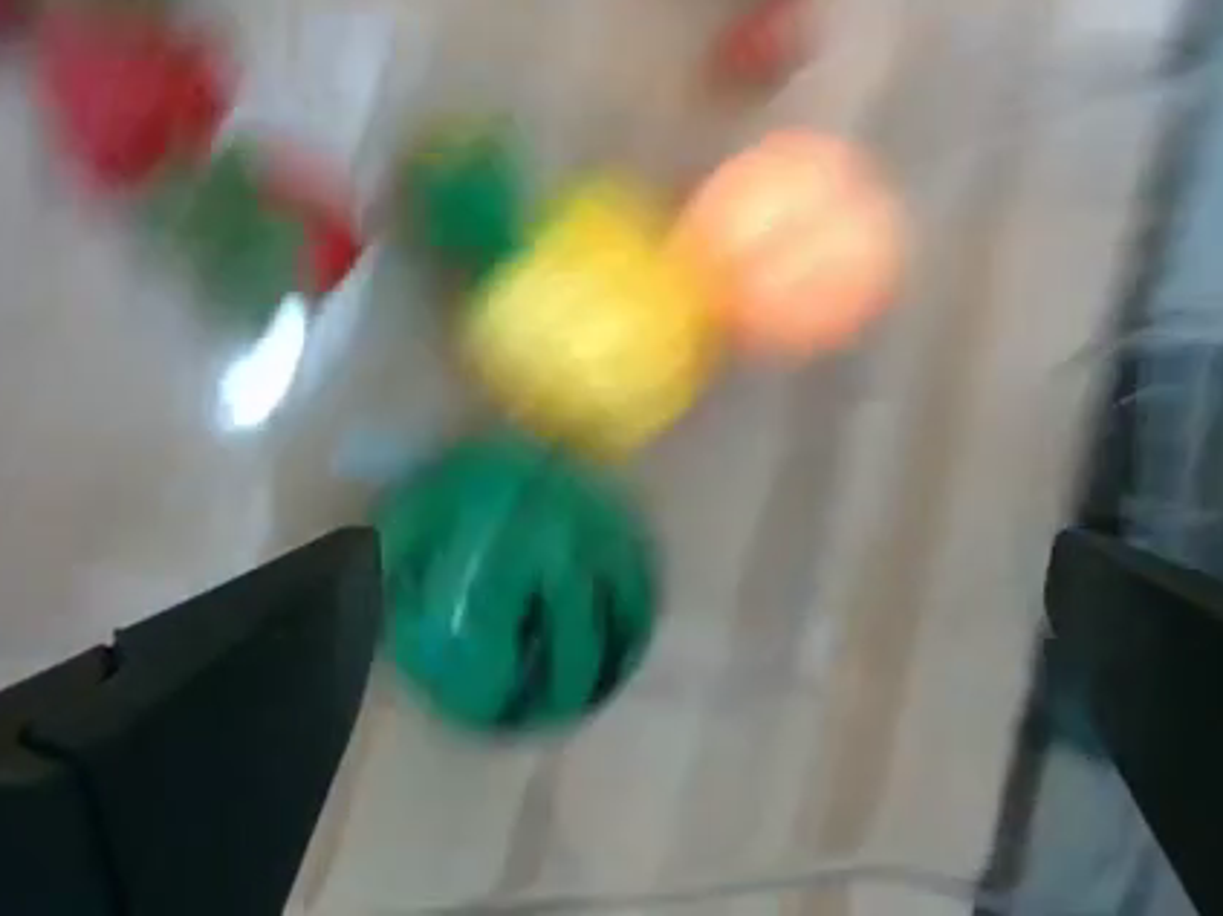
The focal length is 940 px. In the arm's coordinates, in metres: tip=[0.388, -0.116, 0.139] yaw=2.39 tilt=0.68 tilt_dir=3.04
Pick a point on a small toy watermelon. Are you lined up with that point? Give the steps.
Small toy watermelon: at (521, 585)
Going straight down, the gripper lands at: (444, 519)
Offset right in the image ≈ 0.014 m
Offset up in the image ≈ -0.013 m
Image right, in the arm's axes = (cos(yaw), sin(yaw)) = (cos(2.39), sin(2.39)) = (-0.731, 0.683)
Image up, in the arm's axes = (-sin(yaw), cos(yaw)) = (-0.683, -0.731)
Move = offset right * image right + offset up * image up = 0.014 * (-0.731, 0.683) + (-0.013) * (-0.683, -0.731) = (-0.001, 0.019) m
Goal = tip + move = (0.388, -0.116) + (-0.001, 0.019) = (0.387, -0.097) m
Length of the move = sqrt((-0.001)^2 + 0.019^2) = 0.019 m
Lined up (within 0.02 m)? 0.019 < 0.02, so yes
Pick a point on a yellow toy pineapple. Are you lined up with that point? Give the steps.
Yellow toy pineapple: at (591, 342)
Going straight down, the gripper lands at: (444, 519)
Offset right in the image ≈ 0.030 m
Offset up in the image ≈ 0.036 m
Image right, in the arm's axes = (cos(yaw), sin(yaw)) = (cos(2.39), sin(2.39)) = (-0.731, 0.683)
Image up, in the arm's axes = (-sin(yaw), cos(yaw)) = (-0.683, -0.731)
Move = offset right * image right + offset up * image up = 0.030 * (-0.731, 0.683) + 0.036 * (-0.683, -0.731) = (-0.047, -0.006) m
Goal = tip + move = (0.388, -0.116) + (-0.047, -0.006) = (0.341, -0.122) m
Length of the move = sqrt((-0.047)^2 + (-0.006)^2) = 0.047 m
Lined up (within 0.02 m)? 0.047 >= 0.02, so no
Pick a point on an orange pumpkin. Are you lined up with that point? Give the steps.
Orange pumpkin: at (790, 223)
Going straight down, the gripper lands at: (444, 519)
Offset right in the image ≈ 0.076 m
Offset up in the image ≈ 0.065 m
Image right, in the arm's axes = (cos(yaw), sin(yaw)) = (cos(2.39), sin(2.39)) = (-0.731, 0.683)
Image up, in the arm's axes = (-sin(yaw), cos(yaw)) = (-0.683, -0.731)
Move = offset right * image right + offset up * image up = 0.076 * (-0.731, 0.683) + 0.065 * (-0.683, -0.731) = (-0.100, 0.004) m
Goal = tip + move = (0.388, -0.116) + (-0.100, 0.004) = (0.288, -0.112) m
Length of the move = sqrt((-0.100)^2 + 0.004^2) = 0.100 m
Lined up (within 0.02 m)? 0.100 >= 0.02, so no
